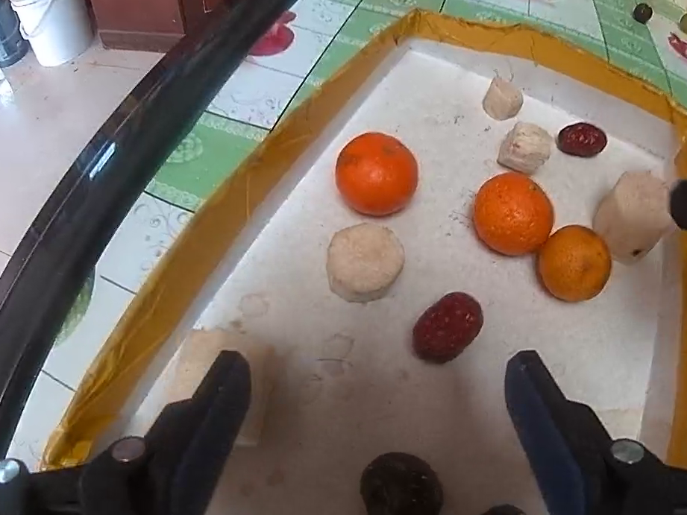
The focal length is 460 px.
Question: Would a finger opening of 2 inches be wide enough for the dark red fruit located at (447,328)?
A) Yes
B) No
Answer: A) Yes

Question: how far and which way, in camera directions (left/right, up/down, forward/back), is the dark red fruit located at (447,328) from the dark round fruit located at (401,493)?
A) right by 0.7 inches, up by 1.8 inches and forward by 1.5 inches
B) right by 0.7 inches, down by 1.8 inches and forward by 1.5 inches
Answer: A) right by 0.7 inches, up by 1.8 inches and forward by 1.5 inches

